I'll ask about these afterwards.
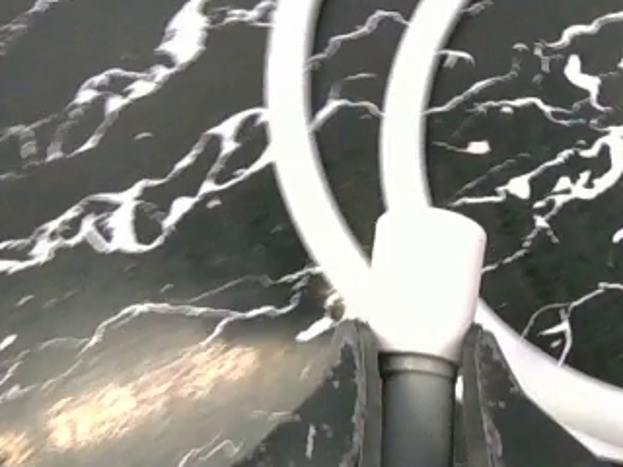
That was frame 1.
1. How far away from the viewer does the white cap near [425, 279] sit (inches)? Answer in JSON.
{"value_in": 5.5}
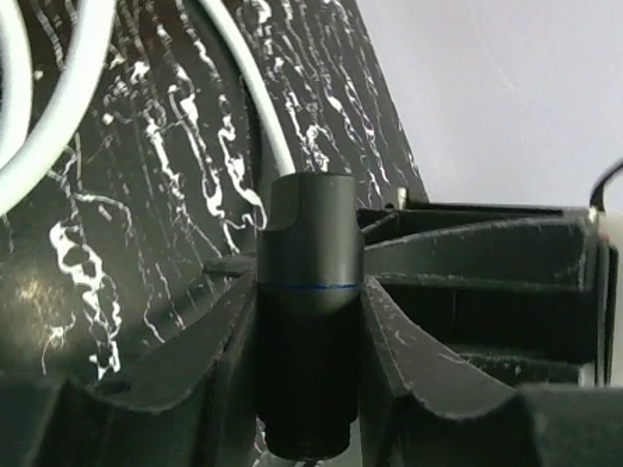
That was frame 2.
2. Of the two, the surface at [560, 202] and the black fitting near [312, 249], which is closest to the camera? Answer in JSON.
{"value": "black fitting near [312, 249]"}
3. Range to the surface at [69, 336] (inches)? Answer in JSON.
{"value_in": 11.6}
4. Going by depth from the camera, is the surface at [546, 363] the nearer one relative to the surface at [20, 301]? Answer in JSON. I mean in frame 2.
{"value": true}
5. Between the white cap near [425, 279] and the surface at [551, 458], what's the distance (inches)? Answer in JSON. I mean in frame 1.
{"value_in": 2.4}
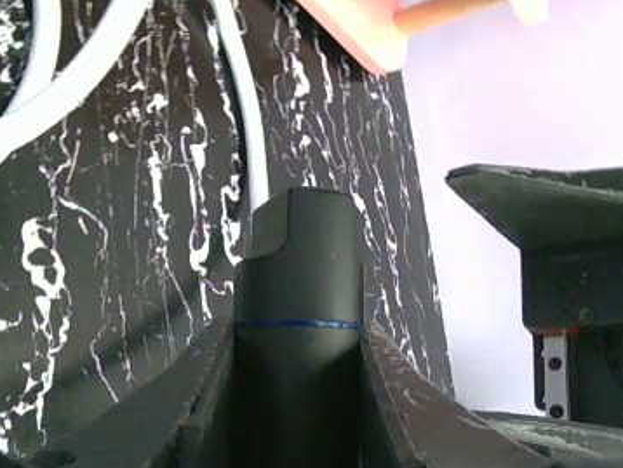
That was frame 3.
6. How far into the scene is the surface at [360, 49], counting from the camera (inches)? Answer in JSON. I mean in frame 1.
{"value_in": 11.4}
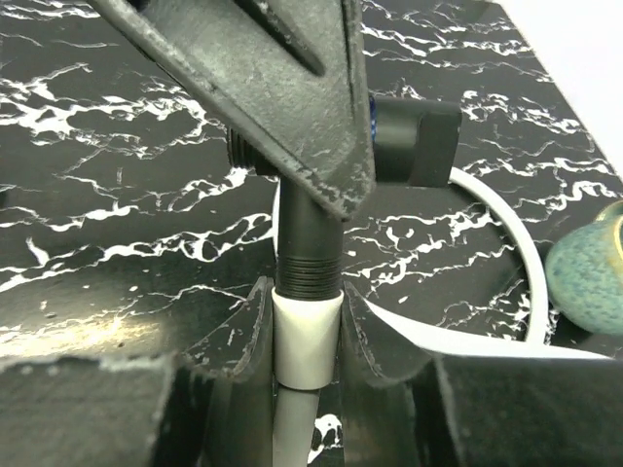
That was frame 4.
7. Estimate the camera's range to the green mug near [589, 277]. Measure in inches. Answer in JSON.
{"value_in": 13.0}
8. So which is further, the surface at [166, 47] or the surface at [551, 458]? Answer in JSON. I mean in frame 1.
{"value": "surface at [166, 47]"}
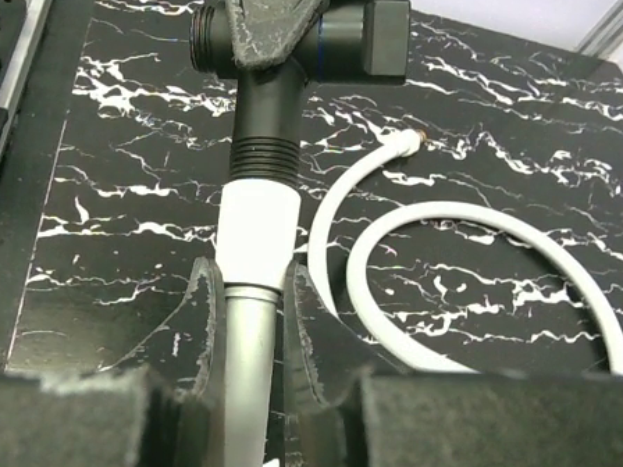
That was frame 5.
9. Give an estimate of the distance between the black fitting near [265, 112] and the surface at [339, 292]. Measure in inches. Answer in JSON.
{"value_in": 10.9}
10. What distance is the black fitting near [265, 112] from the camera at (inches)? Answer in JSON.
{"value_in": 5.7}
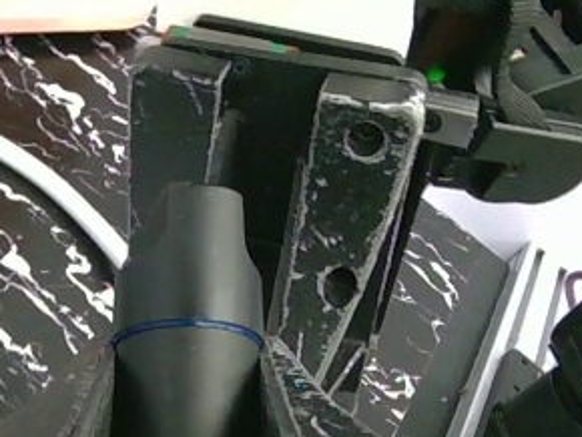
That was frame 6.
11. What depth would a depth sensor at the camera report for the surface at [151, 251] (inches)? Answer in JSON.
{"value_in": 4.9}
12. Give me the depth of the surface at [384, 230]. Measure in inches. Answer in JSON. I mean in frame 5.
{"value_in": 17.5}
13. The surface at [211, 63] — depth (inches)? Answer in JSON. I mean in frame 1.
{"value_in": 11.8}
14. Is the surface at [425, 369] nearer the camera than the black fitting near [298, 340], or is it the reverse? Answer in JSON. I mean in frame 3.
{"value": "black fitting near [298, 340]"}
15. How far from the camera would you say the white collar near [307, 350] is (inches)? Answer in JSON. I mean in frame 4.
{"value_in": 4.6}
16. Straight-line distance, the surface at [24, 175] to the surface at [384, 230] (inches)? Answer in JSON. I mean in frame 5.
{"value_in": 11.0}
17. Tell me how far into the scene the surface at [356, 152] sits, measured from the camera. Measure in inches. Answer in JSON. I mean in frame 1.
{"value_in": 10.9}
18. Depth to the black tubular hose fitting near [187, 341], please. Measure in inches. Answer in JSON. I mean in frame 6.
{"value_in": 4.6}
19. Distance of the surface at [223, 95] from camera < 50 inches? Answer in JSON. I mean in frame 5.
{"value": true}
